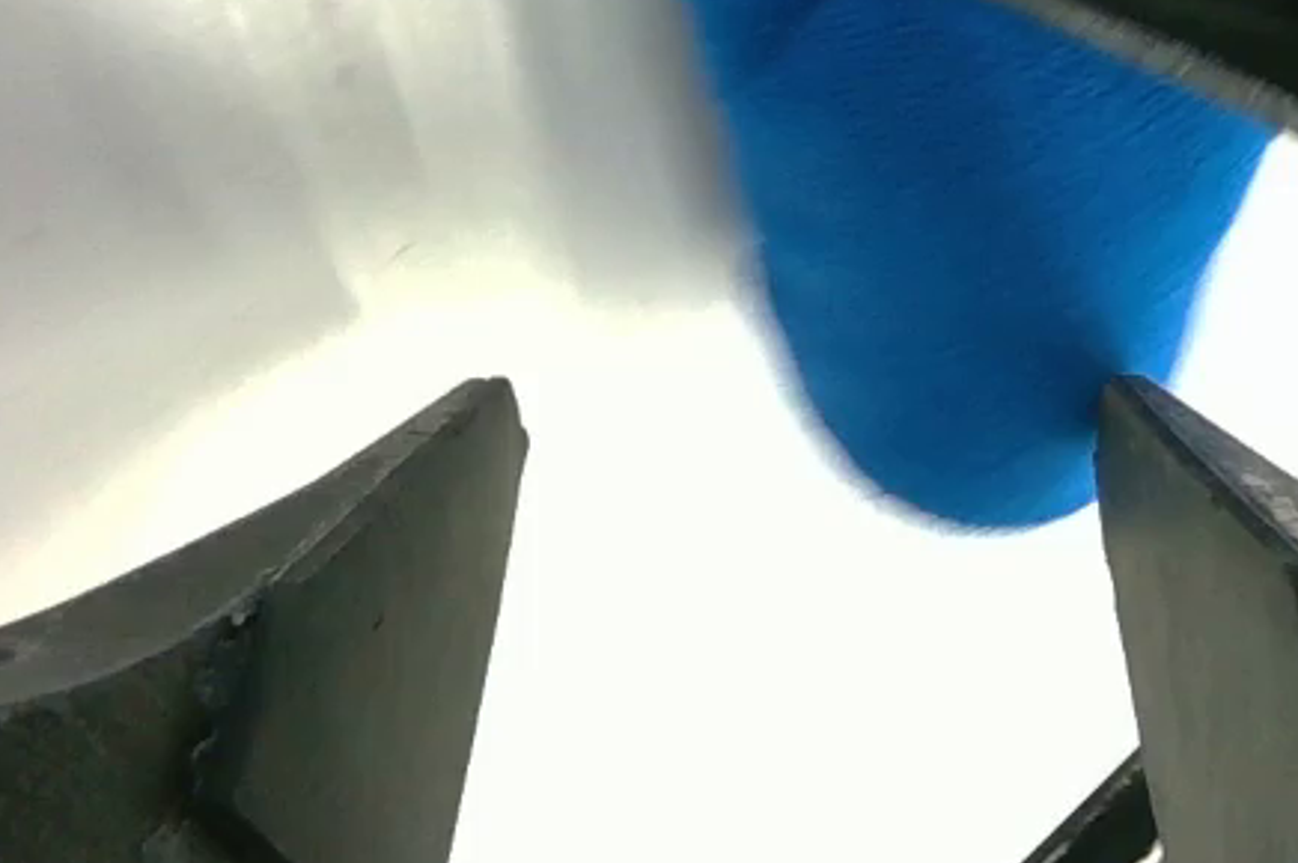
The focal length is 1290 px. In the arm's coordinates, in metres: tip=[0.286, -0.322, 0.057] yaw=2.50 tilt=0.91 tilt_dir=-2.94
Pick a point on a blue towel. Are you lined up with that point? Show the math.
Blue towel: pixel (989, 183)
Where the gripper would land if it went straight down: (594, 314)
Offset right in the picture ≈ 0.017 m
Offset up in the picture ≈ 0.025 m
Picture right, in the arm's axes = (cos(yaw), sin(yaw)) = (cos(2.50), sin(2.50)) = (-0.801, 0.598)
Picture up, in the arm's axes = (-sin(yaw), cos(yaw)) = (-0.598, -0.801)
Move = offset right × picture right + offset up × picture up = 0.017 × (-0.801, 0.598) + 0.025 × (-0.598, -0.801) = (-0.029, -0.010) m
Goal = tip + move = (0.286, -0.322) + (-0.029, -0.010) = (0.257, -0.332) m
Distance to move = √((-0.029)² + (-0.010)²) = 0.031 m
Lined up (within 0.02 m)? 0.031 ≥ 0.02, so no
